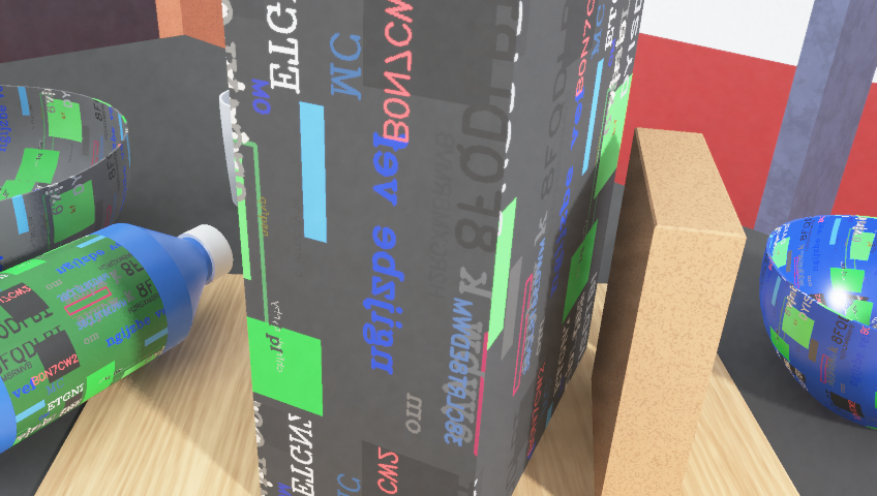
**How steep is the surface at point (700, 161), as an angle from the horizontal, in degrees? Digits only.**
0

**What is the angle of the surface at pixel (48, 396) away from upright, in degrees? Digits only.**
5

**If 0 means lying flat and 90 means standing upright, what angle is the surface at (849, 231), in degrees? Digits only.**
87

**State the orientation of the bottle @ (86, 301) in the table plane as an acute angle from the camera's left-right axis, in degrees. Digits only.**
59

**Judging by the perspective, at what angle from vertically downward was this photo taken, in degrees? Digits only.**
62

